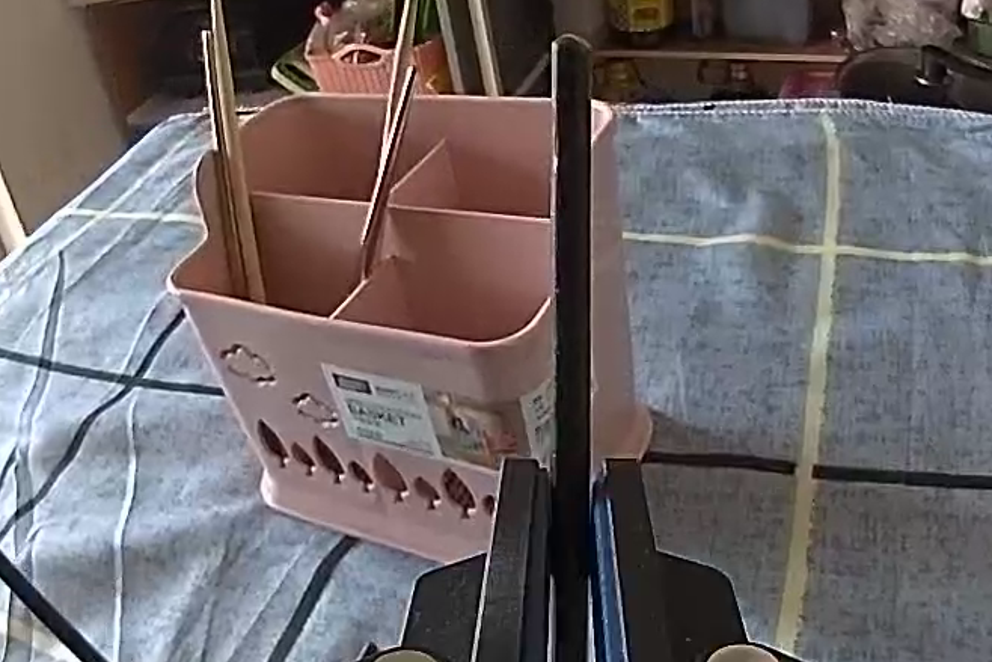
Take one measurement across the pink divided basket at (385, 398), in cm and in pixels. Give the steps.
Actual size ≈ 16.8 cm
Opposite edges: (360, 536), (365, 97)
Size in pixels = √((365 - 360)² + (536 - 97)²) = 439 px
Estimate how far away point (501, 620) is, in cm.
8.3
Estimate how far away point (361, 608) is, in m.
0.31
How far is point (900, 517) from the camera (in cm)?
30.8
